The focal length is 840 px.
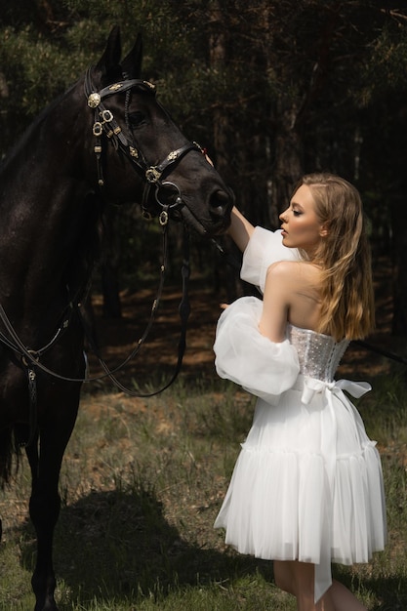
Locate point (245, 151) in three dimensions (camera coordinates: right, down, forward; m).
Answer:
(0.64, -2.34, 12.84)

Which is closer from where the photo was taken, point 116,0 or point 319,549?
point 319,549

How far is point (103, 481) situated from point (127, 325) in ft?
39.5

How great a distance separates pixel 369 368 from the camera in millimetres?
11289

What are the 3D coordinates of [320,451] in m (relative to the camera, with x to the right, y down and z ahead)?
(0.44, 0.55, 3.19)

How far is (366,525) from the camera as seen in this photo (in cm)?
321

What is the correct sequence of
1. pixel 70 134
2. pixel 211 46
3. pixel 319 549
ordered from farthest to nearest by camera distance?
pixel 211 46
pixel 70 134
pixel 319 549

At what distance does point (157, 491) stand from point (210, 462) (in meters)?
0.68

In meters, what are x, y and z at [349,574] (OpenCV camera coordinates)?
(0.78, 1.43, 4.50)

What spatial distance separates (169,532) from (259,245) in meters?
2.42

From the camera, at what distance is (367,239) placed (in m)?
3.38

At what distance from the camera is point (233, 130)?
443 inches

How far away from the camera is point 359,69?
7.91m

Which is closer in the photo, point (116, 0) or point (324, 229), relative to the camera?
point (324, 229)

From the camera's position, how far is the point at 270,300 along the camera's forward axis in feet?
10.4

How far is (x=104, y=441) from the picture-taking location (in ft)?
24.3

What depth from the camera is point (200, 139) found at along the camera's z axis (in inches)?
464

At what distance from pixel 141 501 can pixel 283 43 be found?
517cm

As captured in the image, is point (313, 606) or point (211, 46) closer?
point (313, 606)

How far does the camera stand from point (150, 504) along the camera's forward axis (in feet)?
18.3

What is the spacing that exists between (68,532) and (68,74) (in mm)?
4118

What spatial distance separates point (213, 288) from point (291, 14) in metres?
15.8

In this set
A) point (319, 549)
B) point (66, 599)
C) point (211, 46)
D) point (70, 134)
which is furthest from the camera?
point (211, 46)
